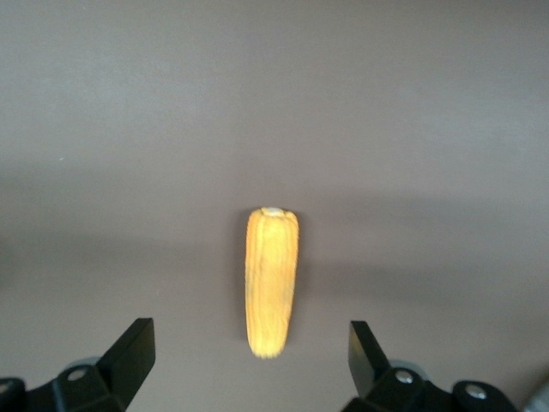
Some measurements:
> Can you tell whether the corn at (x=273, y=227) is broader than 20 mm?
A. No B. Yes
B.
